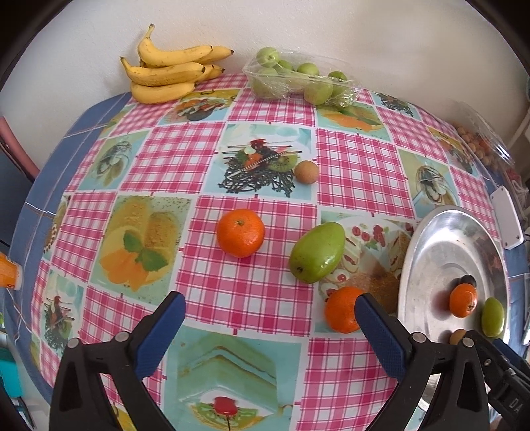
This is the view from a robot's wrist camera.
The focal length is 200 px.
Could you tell me the width of the green mango @ (317,252)? Tell me briefly.
Close to 3.5 cm.

How wide must the gripper open to fit around the orange @ (240,231)? Tell me briefly.
Something like 3.9 cm.

